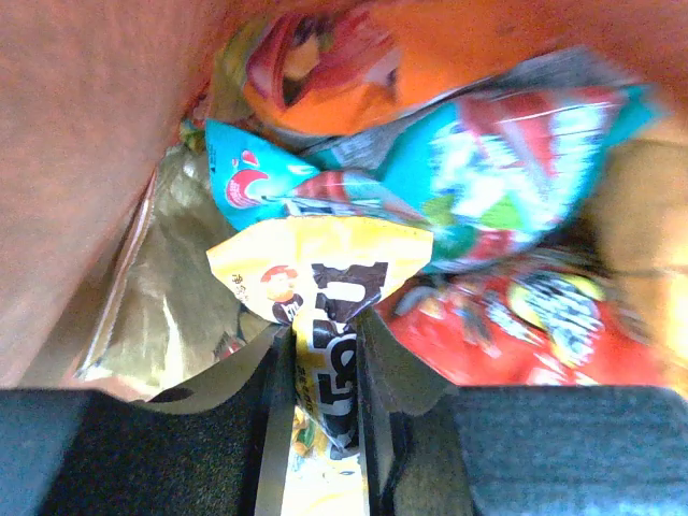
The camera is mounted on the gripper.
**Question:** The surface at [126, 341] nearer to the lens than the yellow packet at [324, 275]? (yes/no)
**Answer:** No

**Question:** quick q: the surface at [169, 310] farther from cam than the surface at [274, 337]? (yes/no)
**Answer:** Yes

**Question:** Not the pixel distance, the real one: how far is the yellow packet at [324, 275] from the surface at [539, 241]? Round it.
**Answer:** The direct distance between the yellow packet at [324, 275] and the surface at [539, 241] works out to 14 centimeters.

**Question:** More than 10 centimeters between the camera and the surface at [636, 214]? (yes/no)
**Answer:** Yes

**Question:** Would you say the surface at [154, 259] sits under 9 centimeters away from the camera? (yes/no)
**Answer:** No

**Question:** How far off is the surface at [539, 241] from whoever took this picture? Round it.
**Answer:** The range from the camera to the surface at [539, 241] is 21 centimeters.

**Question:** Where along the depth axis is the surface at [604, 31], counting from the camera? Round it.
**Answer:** Looking through the camera, the surface at [604, 31] is about 15 centimeters away.

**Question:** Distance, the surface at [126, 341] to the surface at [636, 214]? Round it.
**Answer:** The distance separating the surface at [126, 341] and the surface at [636, 214] is roughly 20 centimeters.

